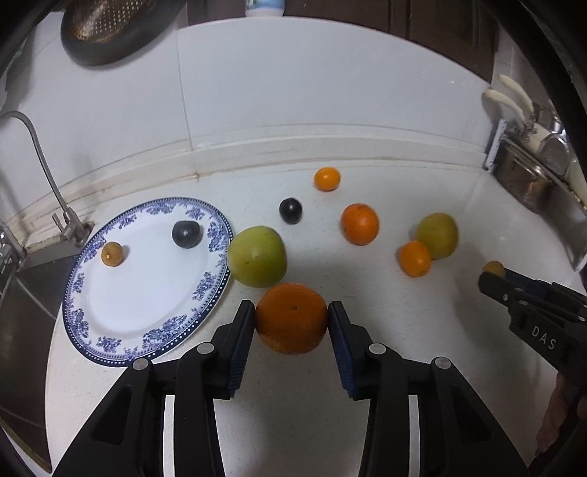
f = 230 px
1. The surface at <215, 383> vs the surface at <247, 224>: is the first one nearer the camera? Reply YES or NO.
YES.
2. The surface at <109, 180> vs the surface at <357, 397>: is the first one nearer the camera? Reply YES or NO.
NO.
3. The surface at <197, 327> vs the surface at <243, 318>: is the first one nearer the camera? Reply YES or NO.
NO.
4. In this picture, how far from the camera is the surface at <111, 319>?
15.3 centimeters.
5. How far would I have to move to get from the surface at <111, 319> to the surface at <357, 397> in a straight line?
21.1 centimeters.
